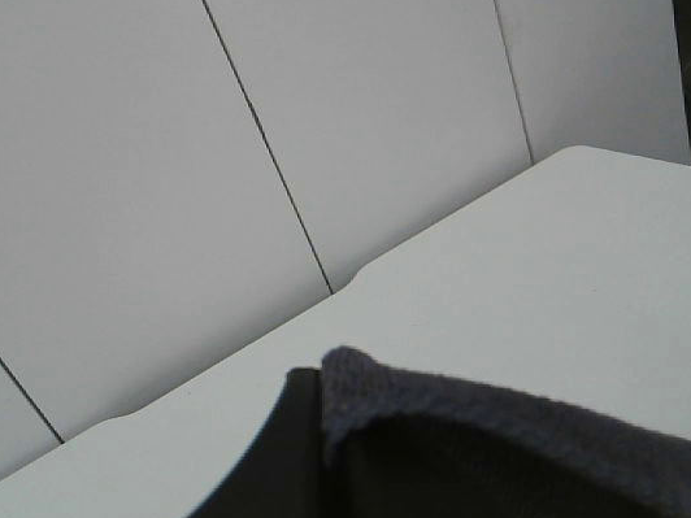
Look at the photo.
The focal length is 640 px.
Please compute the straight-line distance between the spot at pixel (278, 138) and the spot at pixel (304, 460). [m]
0.756
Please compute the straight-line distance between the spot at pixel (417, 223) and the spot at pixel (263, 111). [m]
0.307
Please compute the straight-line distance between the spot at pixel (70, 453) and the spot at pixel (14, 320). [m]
0.183
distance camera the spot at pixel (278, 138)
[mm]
815
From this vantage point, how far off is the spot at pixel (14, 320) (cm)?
74.2
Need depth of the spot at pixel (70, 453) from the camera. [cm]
79.2
